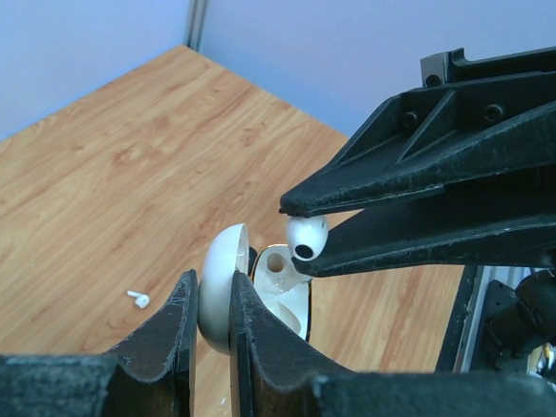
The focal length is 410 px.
The breadth of the white earbud at x=306, y=229 is about 14 millimetres.
